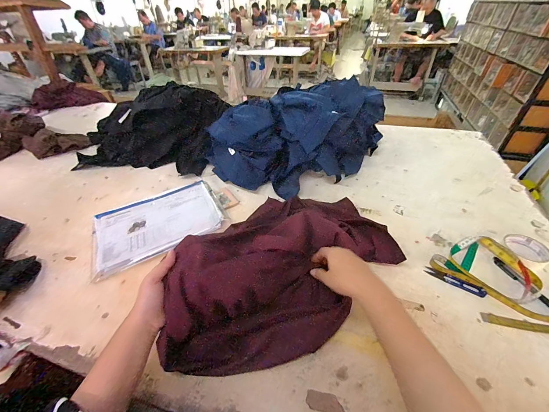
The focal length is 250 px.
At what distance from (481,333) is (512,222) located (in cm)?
36.5

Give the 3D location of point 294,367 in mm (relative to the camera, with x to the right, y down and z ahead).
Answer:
(31, 260, 396)

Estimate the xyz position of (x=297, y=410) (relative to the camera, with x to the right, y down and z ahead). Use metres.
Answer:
(0.034, 0.296, 0.356)

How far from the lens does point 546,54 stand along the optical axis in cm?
150.5

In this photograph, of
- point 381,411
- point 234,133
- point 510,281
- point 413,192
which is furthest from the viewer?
point 234,133

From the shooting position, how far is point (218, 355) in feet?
1.271

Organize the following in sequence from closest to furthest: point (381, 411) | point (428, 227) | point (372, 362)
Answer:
point (381, 411)
point (372, 362)
point (428, 227)

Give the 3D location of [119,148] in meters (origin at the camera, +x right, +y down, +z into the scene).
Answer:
(-0.590, -0.218, 0.937)

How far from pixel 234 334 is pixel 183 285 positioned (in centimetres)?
11.6

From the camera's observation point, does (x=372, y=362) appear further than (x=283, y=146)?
No

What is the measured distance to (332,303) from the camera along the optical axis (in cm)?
44.0

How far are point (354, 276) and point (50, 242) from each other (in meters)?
0.744

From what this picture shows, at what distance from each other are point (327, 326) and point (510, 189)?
73.4 cm

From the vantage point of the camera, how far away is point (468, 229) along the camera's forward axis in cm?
61.2

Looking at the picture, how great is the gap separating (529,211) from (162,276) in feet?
2.949

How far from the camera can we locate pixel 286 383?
378 millimetres

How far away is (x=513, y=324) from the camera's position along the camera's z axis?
0.431m

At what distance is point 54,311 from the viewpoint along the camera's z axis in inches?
19.24

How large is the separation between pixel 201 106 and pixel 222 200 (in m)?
0.529

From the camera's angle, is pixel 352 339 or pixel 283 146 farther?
pixel 283 146

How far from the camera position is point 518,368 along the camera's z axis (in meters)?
0.383

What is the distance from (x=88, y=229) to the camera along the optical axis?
2.187 feet

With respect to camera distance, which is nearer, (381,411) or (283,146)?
(381,411)
